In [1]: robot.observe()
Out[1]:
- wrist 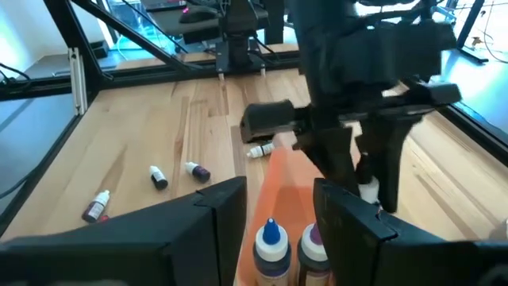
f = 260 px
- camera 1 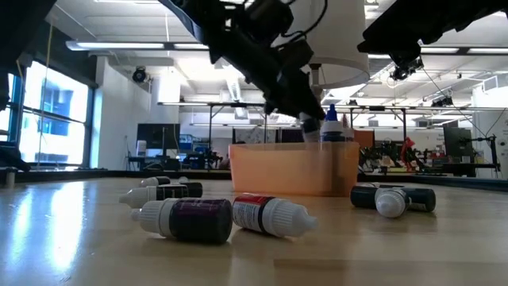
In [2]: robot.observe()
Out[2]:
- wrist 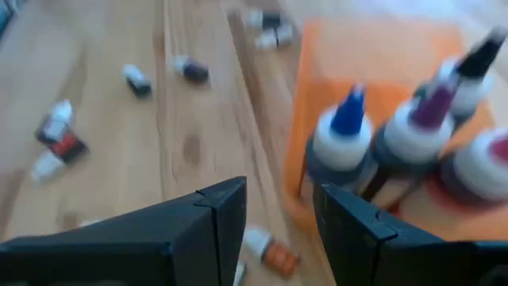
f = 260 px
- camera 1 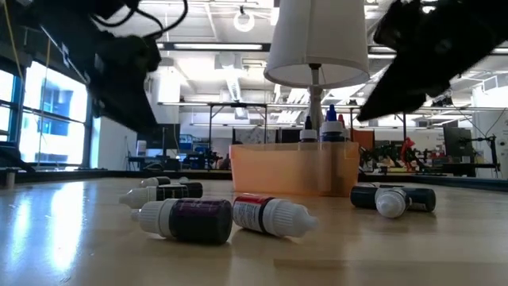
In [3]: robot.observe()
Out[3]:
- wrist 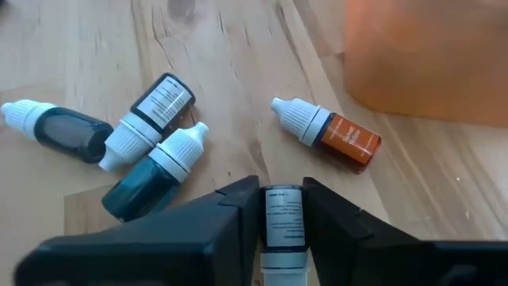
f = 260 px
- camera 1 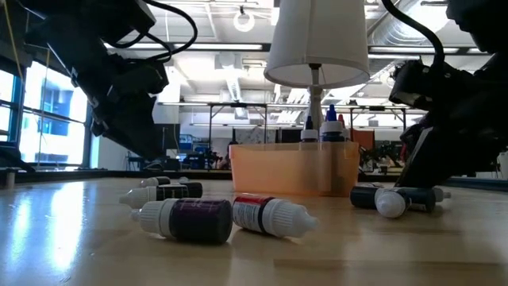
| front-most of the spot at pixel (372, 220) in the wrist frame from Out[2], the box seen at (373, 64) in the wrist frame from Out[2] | the spot at pixel (372, 220) in the wrist frame from Out[2] |
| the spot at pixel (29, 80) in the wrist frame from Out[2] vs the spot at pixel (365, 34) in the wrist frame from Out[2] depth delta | 3.0 inches |
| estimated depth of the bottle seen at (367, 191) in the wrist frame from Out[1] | 7.7 inches |
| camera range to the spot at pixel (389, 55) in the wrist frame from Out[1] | 6.4 inches |
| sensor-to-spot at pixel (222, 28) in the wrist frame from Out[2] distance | 13.3 inches |
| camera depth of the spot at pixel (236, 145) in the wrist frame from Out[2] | 9.3 inches |
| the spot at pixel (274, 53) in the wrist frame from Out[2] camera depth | 12.1 inches |
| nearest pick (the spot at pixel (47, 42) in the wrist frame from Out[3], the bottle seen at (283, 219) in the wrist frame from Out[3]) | the bottle seen at (283, 219) in the wrist frame from Out[3] |
